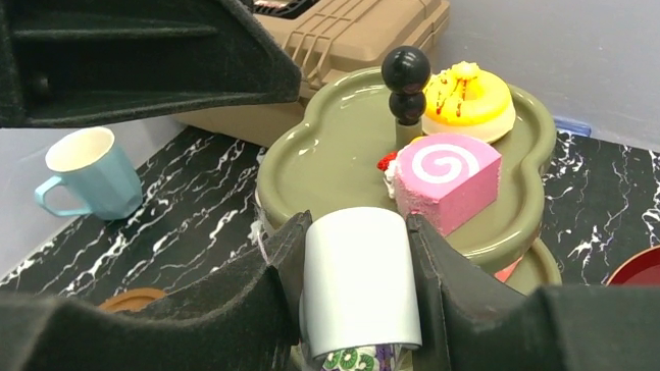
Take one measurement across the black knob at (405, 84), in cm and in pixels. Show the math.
Real size ≈ 4.8 cm
Opposite edges: (405, 46), (405, 124)
Apparent size = 124 − 46 = 78 px
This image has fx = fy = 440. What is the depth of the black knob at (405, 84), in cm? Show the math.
Depth = focal length × real size / apparent size = 440 × 4.8 / 78 = 27.1 cm
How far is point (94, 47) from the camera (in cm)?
11.6
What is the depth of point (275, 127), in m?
0.631
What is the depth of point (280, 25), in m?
0.523
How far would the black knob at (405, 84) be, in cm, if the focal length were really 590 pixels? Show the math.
Depth = focal length × real size / apparent size = 590 × 4.8 / 78 = 36.3 cm
